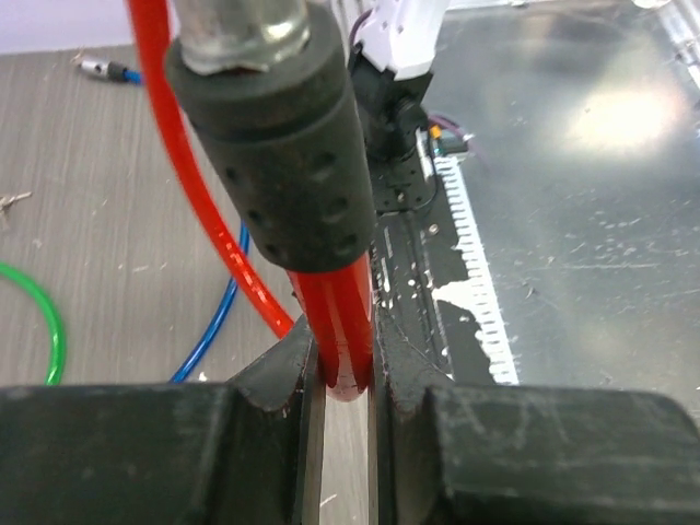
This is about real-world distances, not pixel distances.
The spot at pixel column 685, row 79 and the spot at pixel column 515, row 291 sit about 44.4 cm from each other.
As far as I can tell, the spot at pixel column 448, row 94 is 60.9 cm from the camera.
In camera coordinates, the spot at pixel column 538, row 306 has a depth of 48.0 cm.
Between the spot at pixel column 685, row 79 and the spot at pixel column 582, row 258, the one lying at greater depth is the spot at pixel column 685, row 79.
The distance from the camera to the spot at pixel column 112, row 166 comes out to 56.0 cm.
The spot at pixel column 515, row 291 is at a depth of 48.8 cm.
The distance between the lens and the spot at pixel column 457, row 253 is 50.8 cm.
